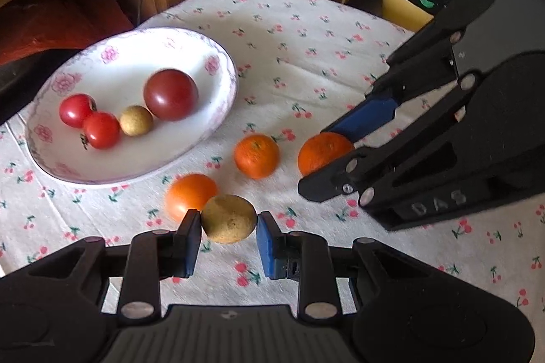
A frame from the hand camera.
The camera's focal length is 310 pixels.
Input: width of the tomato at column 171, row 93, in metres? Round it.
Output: approx. 0.04 metres
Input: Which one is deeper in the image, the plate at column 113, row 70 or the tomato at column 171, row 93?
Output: the plate
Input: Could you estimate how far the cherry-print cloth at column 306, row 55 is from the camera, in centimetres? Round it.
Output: approx. 29 centimetres
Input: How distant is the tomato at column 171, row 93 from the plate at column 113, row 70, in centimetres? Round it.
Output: approx. 11 centimetres
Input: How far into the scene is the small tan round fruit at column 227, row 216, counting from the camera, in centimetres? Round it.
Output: approx. 15 centimetres
